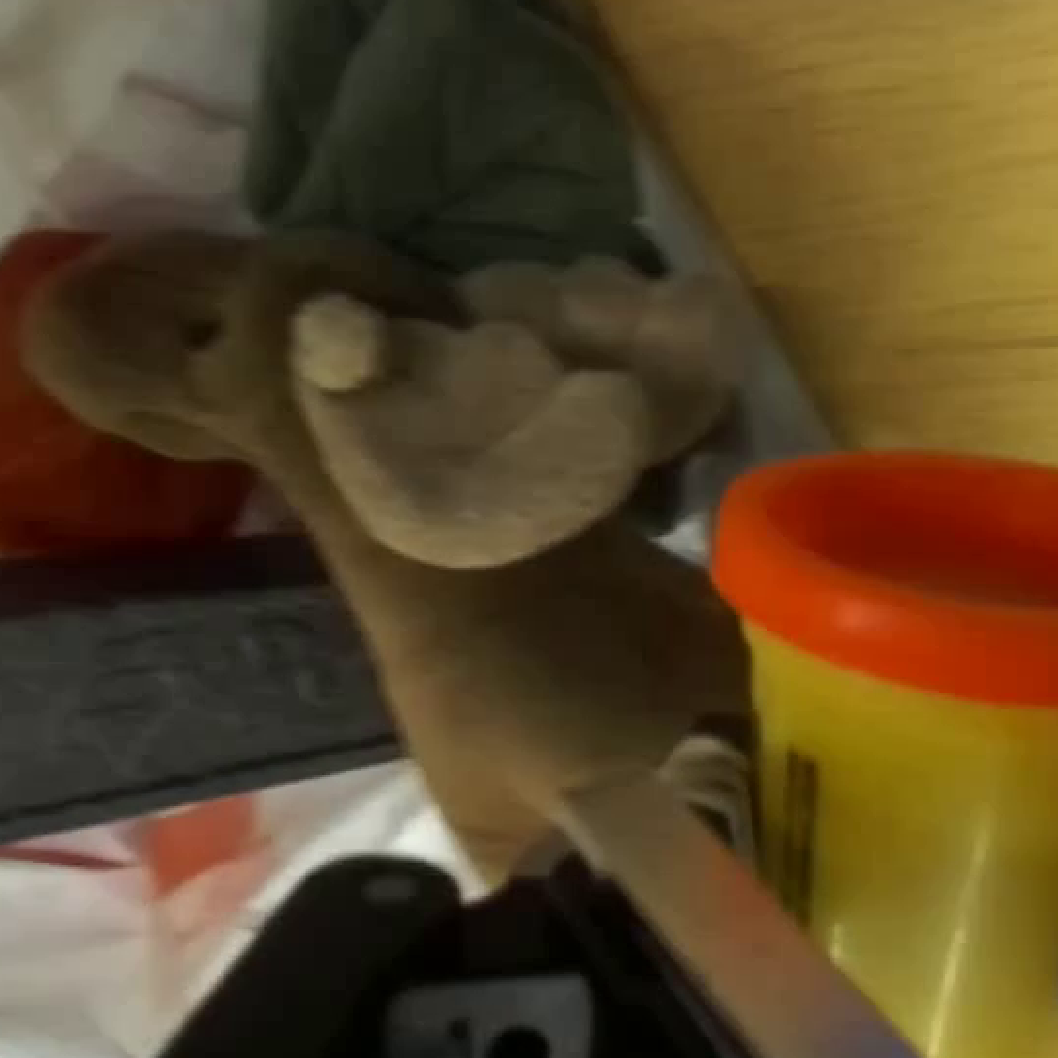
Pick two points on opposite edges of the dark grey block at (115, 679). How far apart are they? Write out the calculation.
True size ~ 5.3 cm
Opposite edges: (90, 558), (144, 812)
Size in the image = sqrt((144 - 90)**2 + (812 - 558)**2) = 260 px
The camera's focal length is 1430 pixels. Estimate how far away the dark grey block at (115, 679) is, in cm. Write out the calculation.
Depth = focal length * true size / size in the image = 1430 * 5.3 / 260 = 29.1 cm
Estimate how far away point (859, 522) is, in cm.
15.1
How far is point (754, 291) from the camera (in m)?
0.287
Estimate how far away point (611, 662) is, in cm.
23.0
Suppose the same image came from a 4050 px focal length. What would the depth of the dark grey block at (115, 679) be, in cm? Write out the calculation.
Depth = focal length * true size / size in the image = 4050 * 5.3 / 260 = 82.6 cm
